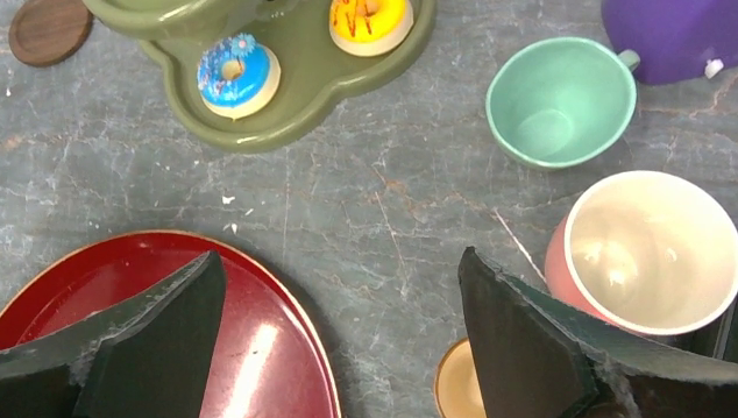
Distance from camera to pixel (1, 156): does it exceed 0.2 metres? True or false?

true

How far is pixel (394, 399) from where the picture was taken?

The camera is 0.346 metres from pixel (394, 399).

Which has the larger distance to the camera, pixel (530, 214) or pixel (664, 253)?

Probably pixel (530, 214).

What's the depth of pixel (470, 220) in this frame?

It's 0.374 metres away.

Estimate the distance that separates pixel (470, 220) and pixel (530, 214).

I get 0.042 metres.

